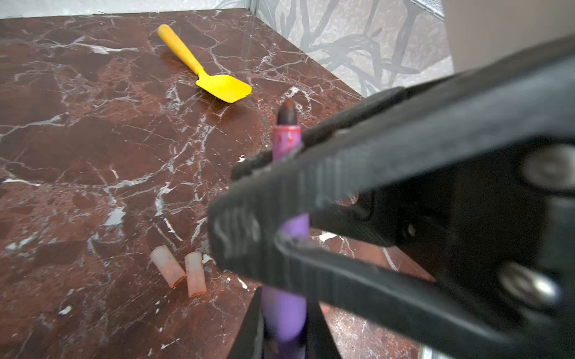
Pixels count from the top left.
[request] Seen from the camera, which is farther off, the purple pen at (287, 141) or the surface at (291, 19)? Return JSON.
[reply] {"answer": "surface at (291, 19)"}
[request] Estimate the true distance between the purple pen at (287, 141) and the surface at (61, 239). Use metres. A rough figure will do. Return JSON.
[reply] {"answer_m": 0.25}
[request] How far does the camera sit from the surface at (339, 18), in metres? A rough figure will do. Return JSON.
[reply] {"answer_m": 0.57}
